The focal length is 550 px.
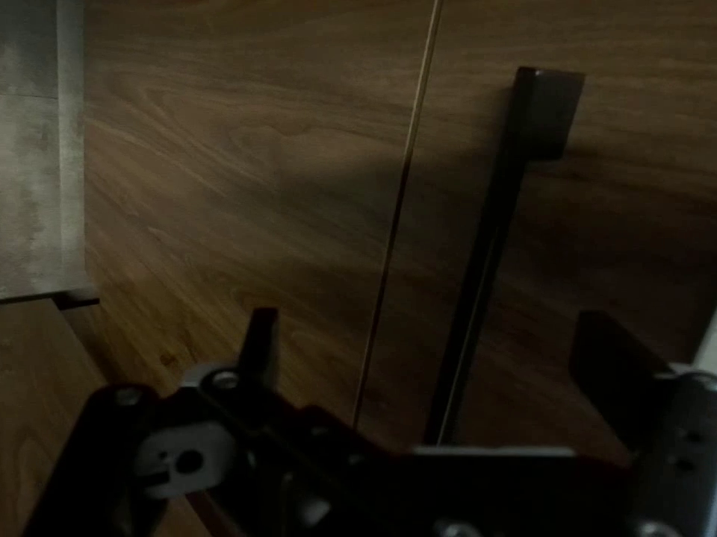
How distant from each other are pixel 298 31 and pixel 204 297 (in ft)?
0.818

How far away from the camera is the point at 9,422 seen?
0.501m

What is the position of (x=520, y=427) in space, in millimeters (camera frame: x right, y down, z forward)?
(75, 75, 263)

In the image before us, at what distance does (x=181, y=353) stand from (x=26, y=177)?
42.2cm

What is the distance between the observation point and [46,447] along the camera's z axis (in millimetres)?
480

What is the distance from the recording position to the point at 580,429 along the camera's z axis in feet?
0.789

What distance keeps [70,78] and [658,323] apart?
0.792 meters

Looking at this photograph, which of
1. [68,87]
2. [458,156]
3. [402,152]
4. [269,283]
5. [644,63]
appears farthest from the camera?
[68,87]

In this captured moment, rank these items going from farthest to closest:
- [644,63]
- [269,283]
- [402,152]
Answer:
[269,283] → [402,152] → [644,63]

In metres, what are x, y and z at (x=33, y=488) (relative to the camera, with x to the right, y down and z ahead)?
(-0.270, 0.183, 0.437)

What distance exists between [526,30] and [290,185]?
186 millimetres

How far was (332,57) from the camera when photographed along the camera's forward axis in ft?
1.081

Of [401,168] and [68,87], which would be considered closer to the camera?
[401,168]

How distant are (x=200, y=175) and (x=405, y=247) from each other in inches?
9.53

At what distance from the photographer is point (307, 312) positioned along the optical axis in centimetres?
37.8

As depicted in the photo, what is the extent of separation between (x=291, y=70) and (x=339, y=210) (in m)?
0.102

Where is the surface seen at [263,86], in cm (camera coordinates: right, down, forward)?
(-6.8, -12.9, 38.5)

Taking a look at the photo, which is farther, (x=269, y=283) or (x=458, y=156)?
(x=269, y=283)

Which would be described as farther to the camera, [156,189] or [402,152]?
[156,189]

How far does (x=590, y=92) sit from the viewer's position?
0.726 ft

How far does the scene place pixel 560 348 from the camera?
0.796 feet

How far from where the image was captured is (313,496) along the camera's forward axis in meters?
0.085

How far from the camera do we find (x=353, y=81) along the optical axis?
0.319 meters
